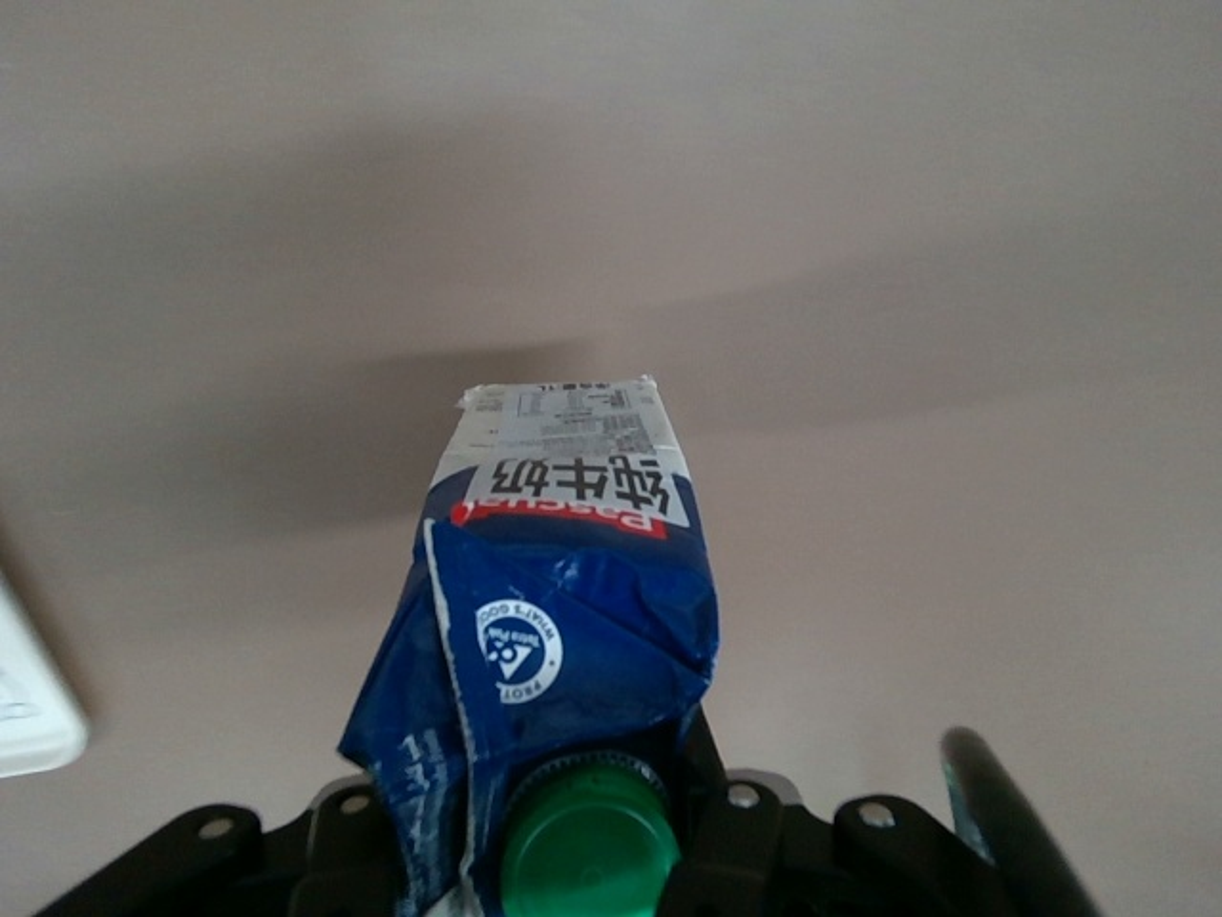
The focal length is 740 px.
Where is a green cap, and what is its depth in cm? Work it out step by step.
Pixel: (592, 849)
Edge pixels: (506, 839), (674, 839)
Apparent size = 674 - 506 = 168 px
Real size ≈ 2.5 cm
Depth = focal length × real size / apparent size = 740 × 2.5 / 168 = 11.0 cm
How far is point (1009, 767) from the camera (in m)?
0.582
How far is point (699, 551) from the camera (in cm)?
13.5
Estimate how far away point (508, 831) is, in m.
0.111
